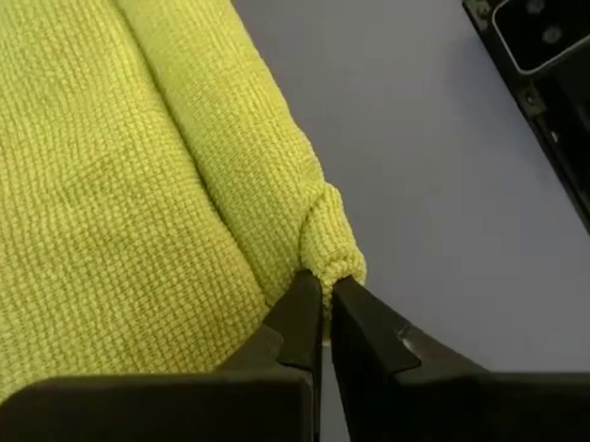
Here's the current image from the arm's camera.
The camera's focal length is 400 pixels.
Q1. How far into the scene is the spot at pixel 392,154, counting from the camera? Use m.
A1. 0.175 m

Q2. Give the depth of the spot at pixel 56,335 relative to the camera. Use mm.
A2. 97 mm

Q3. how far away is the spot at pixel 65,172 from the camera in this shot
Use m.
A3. 0.110 m

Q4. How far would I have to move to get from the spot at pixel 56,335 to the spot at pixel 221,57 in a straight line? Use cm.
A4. 9.1 cm

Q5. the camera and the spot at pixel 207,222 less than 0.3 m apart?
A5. Yes

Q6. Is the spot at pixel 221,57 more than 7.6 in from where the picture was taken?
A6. No

